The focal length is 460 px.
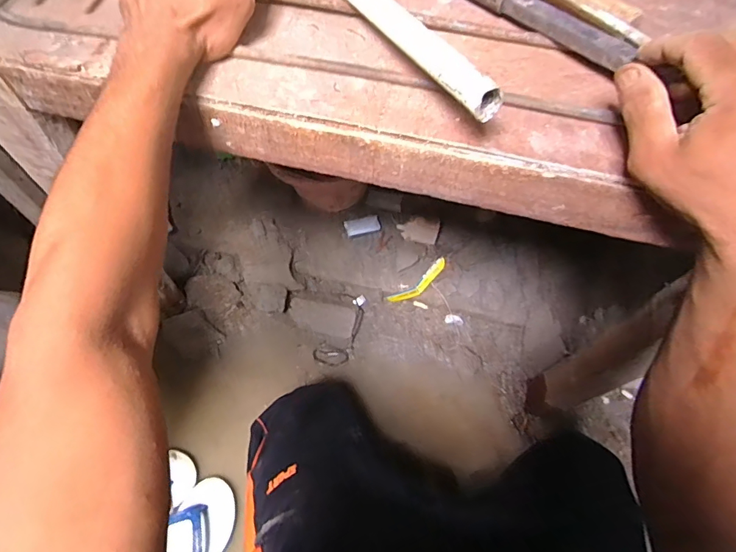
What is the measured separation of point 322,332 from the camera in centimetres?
95.5

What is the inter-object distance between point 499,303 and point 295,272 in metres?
0.43

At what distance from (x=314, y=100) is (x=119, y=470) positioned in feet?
0.96

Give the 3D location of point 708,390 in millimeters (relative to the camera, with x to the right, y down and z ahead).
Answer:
(233, 79, 335)

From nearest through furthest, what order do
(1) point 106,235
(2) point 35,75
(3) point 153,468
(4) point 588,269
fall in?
(3) point 153,468
(1) point 106,235
(2) point 35,75
(4) point 588,269

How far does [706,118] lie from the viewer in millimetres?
283

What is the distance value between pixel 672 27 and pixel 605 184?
174 mm

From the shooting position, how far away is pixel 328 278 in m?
1.00

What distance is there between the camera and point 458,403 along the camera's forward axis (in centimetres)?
92.1

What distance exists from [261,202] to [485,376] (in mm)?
608

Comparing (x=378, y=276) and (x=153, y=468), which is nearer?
(x=153, y=468)

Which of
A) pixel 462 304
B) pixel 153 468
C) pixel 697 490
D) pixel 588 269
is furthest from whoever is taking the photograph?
pixel 462 304

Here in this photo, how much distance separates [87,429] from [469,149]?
307mm

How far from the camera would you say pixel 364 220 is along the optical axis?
101.3 centimetres

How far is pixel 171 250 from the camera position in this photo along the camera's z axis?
1.00 m

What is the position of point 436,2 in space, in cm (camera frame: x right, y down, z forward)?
(6.1, -24.6, 42.1)

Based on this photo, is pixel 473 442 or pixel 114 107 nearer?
pixel 114 107

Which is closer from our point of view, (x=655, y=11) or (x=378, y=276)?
(x=655, y=11)

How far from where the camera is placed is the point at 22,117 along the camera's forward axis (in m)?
0.47

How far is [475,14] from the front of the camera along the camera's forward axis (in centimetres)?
40.7

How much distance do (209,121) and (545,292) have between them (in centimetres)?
74.4

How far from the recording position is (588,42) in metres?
0.36

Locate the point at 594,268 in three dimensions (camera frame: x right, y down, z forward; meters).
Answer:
(0.396, -0.012, 0.845)
